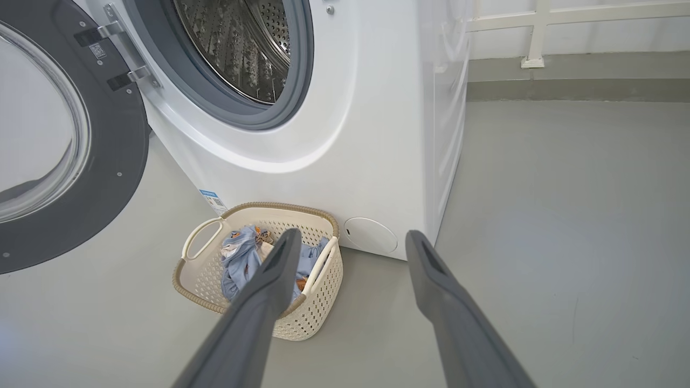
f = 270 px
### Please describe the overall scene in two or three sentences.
A white front-loading machine stands on a smooth grey floor with its round door open. A beige perforated basket containing blue and patterned fabric items sits on the floor in front of it. Two dark grey gripper fingers extend into view from the bottom edge, and a pale railing is visible at the upper right.

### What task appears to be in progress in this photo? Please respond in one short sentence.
A gripper appears to be handling laundry at a front-loading washing machine.

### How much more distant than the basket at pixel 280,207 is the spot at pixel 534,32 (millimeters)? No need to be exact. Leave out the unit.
263

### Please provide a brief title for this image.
Gripper Above a Laundry Basket

